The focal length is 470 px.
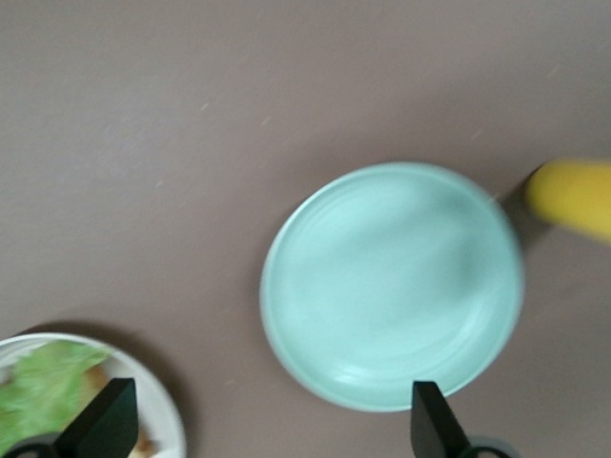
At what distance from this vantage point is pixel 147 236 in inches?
14.71

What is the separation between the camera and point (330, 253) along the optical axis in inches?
14.63

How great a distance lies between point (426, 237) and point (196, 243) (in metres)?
0.18

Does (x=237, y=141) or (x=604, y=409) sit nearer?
(x=237, y=141)

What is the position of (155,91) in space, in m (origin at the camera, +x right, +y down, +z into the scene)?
(-0.113, -0.104, 0.350)

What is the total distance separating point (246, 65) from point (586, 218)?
256 millimetres

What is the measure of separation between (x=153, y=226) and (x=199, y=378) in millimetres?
136

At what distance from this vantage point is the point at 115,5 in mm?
336

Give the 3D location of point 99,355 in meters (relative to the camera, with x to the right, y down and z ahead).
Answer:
(-0.159, 0.098, 0.364)

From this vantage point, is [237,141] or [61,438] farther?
[237,141]

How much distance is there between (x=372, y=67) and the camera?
0.35m

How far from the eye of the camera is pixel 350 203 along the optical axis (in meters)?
0.36

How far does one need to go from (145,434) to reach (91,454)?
1.038 feet

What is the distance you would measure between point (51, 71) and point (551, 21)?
0.38 meters

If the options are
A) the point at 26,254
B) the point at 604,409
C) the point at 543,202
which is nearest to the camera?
the point at 543,202

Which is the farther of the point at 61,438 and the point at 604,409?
the point at 604,409

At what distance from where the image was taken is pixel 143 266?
379 millimetres

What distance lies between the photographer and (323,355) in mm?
386

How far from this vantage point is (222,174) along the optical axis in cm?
36.4

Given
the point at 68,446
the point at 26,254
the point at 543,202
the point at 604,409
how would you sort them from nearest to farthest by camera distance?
1. the point at 68,446
2. the point at 543,202
3. the point at 26,254
4. the point at 604,409

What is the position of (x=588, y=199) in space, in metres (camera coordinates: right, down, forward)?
(0.179, -0.018, 0.291)

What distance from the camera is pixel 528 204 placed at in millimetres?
374

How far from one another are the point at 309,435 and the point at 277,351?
0.10 meters
